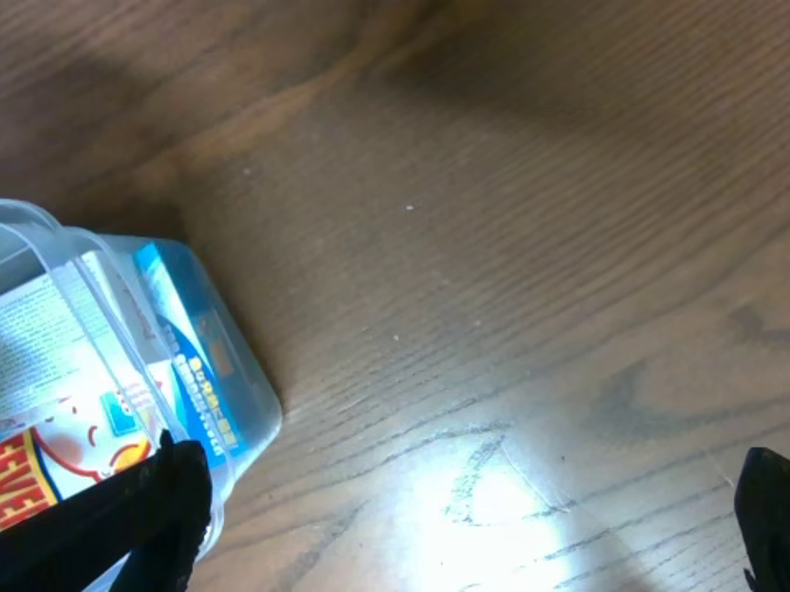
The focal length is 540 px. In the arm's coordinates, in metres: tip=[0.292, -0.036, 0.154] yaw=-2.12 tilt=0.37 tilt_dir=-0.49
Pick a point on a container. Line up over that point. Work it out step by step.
Container: pixel (0, 232)
Spot straight below the gripper: (482, 344)
Offset right in the picture: about -0.154 m
Offset up in the picture: about 0.049 m
Picture right, in the arm's axes = (cos(yaw), sin(yaw)) = (cos(-2.12), sin(-2.12)) = (-0.522, -0.853)
Picture up, in the arm's axes = (-sin(yaw), cos(yaw)) = (0.853, -0.522)
Move = offset right * picture right + offset up * picture up = -0.154 * (-0.522, -0.853) + 0.049 * (0.853, -0.522) = (0.122, 0.106) m
Target = tip + move = (0.292, -0.036) + (0.122, 0.106) = (0.414, 0.070) m
Distance to move = sqrt(0.122^2 + 0.106^2) = 0.162 m
Lined up before moving (within 0.02 m)? 0.162 >= 0.02, so no
